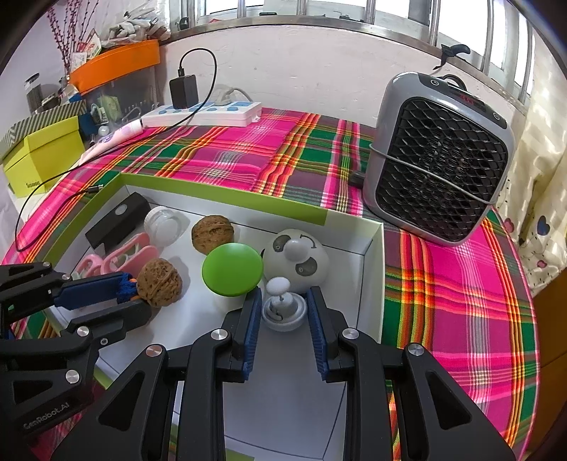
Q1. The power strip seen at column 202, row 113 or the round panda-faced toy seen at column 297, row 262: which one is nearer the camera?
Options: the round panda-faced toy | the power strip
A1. the round panda-faced toy

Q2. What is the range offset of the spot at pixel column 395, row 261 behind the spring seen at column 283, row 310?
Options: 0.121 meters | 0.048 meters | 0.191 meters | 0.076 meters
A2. 0.048 meters

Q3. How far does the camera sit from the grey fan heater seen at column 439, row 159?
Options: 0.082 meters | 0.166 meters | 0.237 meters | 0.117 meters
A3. 0.117 meters

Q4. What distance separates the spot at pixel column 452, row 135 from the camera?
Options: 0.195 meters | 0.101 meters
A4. 0.101 meters

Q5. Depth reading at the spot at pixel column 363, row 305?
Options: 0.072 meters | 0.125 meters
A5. 0.125 meters

